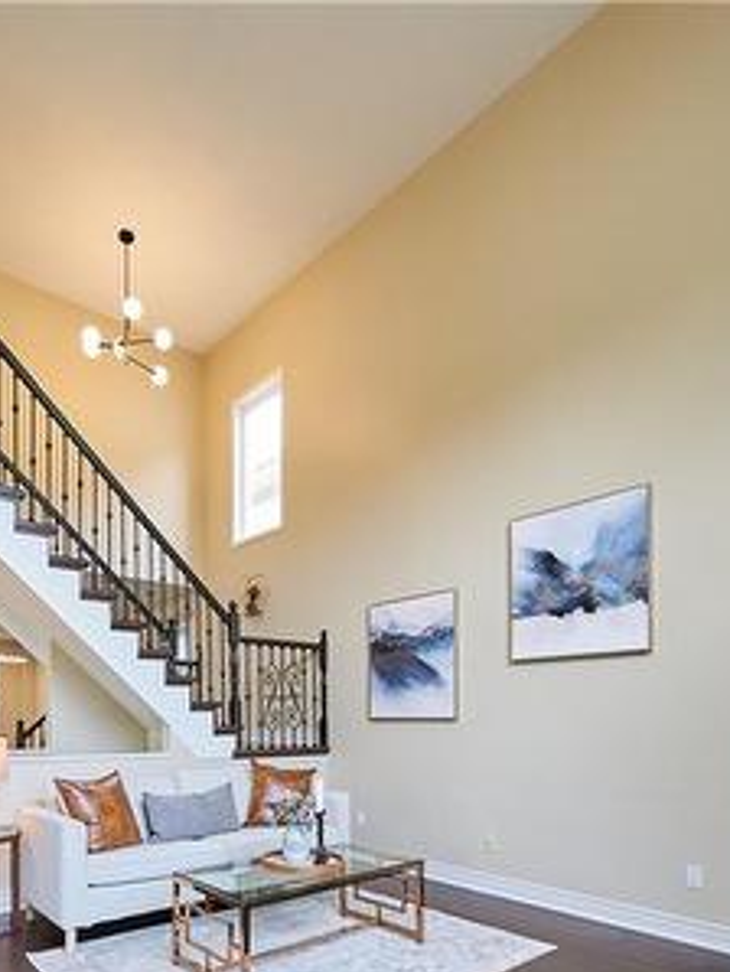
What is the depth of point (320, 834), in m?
4.51
